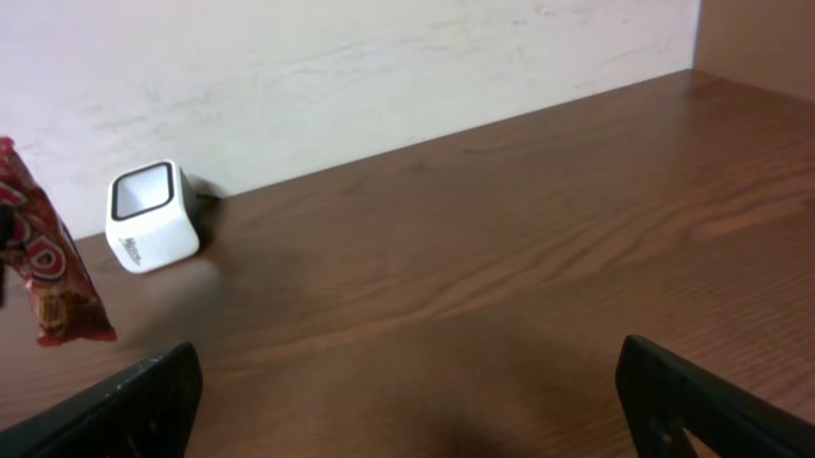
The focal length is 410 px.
<question>how far sideways is the red wrapper seen at (41, 255) from the tool tip
Give it in cm. Answer in JSON. Positive means right.</question>
<answer>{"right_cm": -24.0}</answer>
<question>With 39 cm more along my pointing direction, would I still be short of the red wrapper seen at (41, 255)? Answer in JSON.</question>
<answer>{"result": false}</answer>
